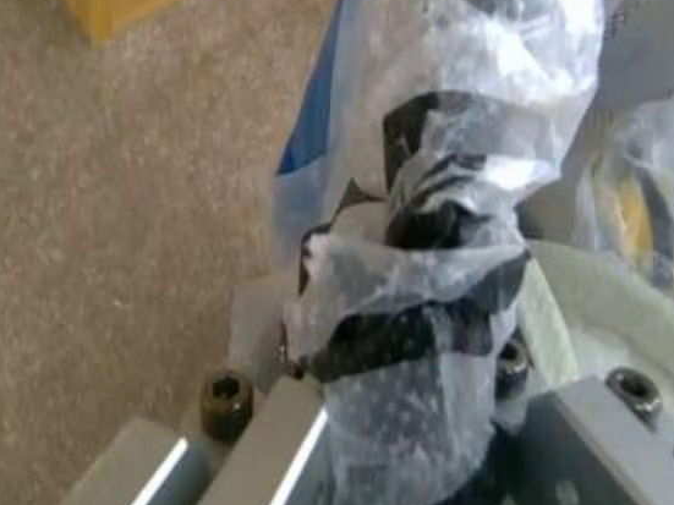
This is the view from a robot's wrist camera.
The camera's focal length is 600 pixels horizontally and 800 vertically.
**Depth to point (x=138, y=276), please.
A: 387 mm
B: 201 mm**
A

**What's the 3D distance point (x=259, y=217) to point (x=43, y=346)?
A: 340 mm
B: 103 mm
C: 153 mm
D: 228 mm**
C

**What is the distance between point (x=192, y=59) and point (x=105, y=265), measured point to point?
A: 141 mm
B: 1143 mm
C: 569 mm
D: 283 mm**
A

